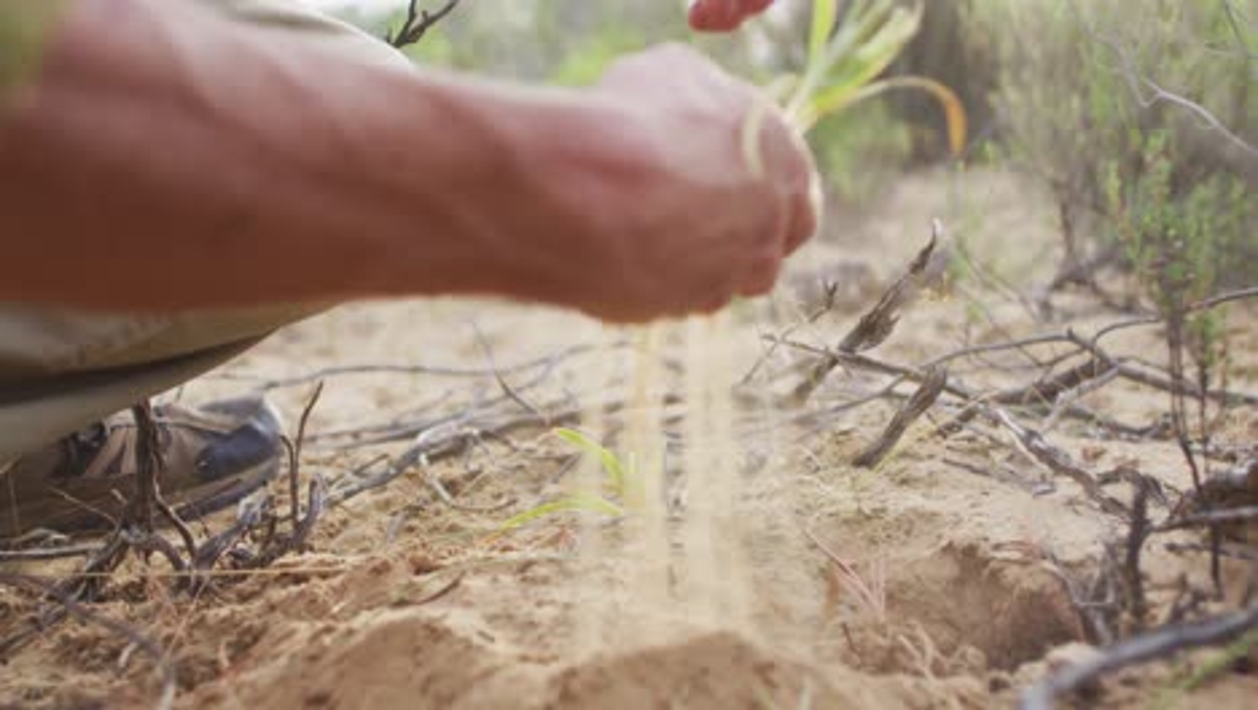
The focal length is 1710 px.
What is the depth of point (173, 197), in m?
0.59
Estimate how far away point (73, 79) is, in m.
0.58
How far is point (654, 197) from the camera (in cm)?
64.1
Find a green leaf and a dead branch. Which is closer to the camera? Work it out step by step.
Green leaf: at (565, 506), depth ≈ 80.8 cm
Dead branch: at (874, 318), depth ≈ 93.9 cm
Compare the depths: 80.8 < 93.9
Closer to the camera: green leaf
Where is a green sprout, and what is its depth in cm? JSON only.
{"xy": [584, 498], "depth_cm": 81.6}
